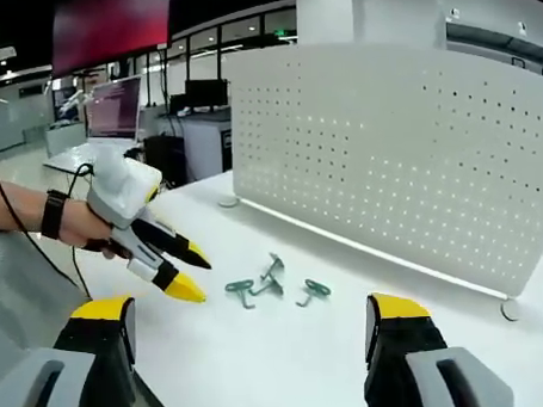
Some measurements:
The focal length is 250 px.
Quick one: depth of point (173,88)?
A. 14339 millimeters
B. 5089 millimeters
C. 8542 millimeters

B

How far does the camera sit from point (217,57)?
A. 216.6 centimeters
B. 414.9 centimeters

B

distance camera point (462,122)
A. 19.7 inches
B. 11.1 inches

B

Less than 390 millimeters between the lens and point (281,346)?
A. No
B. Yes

B

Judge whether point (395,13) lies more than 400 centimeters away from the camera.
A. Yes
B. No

B

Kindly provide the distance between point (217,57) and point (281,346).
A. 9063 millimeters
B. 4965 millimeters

B

